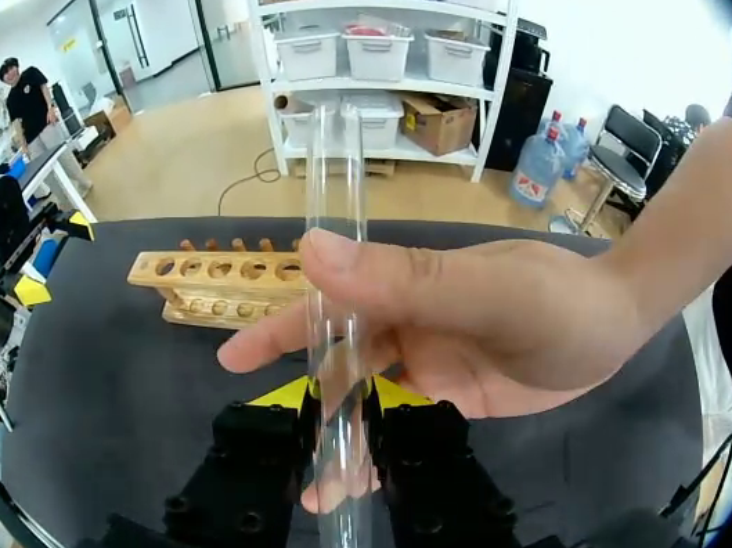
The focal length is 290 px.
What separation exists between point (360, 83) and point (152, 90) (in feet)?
12.346

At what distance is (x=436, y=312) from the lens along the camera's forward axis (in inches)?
3.62

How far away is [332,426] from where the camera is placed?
0.304ft

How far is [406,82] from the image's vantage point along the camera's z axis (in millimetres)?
1128

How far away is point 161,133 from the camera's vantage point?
6.984 feet

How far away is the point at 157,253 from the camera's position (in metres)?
0.228

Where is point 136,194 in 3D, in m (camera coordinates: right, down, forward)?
(-1.706, -0.599, 1.630)

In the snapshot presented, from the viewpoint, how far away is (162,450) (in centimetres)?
19.6

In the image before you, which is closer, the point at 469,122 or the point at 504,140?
the point at 469,122

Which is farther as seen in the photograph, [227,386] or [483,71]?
[483,71]

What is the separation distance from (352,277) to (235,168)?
1.968 metres

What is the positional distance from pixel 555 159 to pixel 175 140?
9.422 feet

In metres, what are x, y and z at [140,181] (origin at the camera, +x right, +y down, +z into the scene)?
(-1.758, -0.728, 1.709)

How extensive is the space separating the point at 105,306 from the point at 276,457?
1.280 ft

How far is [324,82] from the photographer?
1129 millimetres

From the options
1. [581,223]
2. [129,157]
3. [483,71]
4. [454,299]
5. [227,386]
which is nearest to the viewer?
[454,299]

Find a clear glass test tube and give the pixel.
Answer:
(338, 475)

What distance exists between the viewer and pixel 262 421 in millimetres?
72
